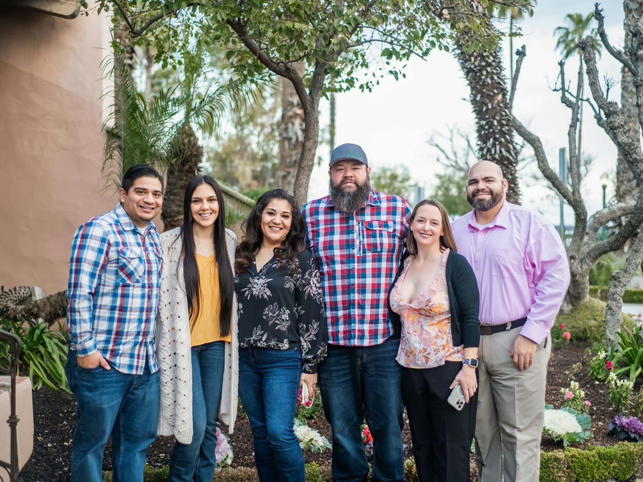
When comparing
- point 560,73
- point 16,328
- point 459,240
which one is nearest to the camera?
point 459,240

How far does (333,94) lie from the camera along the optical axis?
1820cm

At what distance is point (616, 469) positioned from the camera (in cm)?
451

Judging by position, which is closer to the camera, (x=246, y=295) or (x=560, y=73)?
(x=246, y=295)

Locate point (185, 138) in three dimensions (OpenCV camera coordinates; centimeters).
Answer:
(-192, -144, 784)

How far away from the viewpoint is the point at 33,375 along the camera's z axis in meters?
6.04

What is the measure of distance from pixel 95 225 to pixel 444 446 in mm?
2411

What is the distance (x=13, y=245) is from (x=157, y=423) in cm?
558

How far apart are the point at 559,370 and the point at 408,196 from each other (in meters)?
33.8

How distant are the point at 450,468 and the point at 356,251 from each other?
144 centimetres

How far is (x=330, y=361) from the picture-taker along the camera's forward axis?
12.0 feet

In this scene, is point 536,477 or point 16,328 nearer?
point 536,477

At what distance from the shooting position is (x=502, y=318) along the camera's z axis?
3570mm

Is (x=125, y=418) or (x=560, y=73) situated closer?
(x=125, y=418)

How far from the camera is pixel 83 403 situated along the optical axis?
300 centimetres

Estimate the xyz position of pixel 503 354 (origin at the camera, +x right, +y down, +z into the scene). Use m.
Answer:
(1.17, 0.73, 3.55)

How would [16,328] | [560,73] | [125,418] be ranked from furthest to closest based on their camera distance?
[560,73], [16,328], [125,418]

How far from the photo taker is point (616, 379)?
5680 millimetres

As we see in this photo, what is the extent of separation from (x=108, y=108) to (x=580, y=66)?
7225 millimetres

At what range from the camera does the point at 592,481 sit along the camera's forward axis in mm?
4438

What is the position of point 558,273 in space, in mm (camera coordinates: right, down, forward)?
(1497, 204, 3508)

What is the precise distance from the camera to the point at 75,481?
3.01 metres

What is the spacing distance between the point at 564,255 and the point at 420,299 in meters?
0.97
